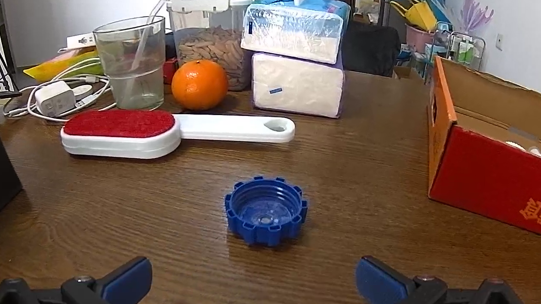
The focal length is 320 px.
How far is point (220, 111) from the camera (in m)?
0.365
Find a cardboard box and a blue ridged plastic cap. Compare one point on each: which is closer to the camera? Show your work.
Cardboard box: at (477, 111), depth ≈ 36.7 cm
Blue ridged plastic cap: at (264, 210), depth ≈ 22.7 cm
Depths: 22.7 < 36.7
Closer to the camera: blue ridged plastic cap
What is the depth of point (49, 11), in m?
2.621
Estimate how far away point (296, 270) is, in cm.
19.3
